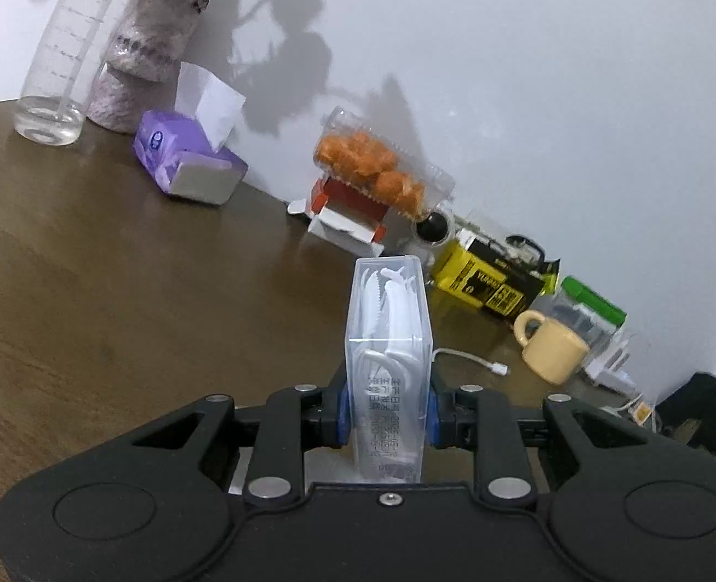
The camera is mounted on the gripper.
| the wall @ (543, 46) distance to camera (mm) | 591 |
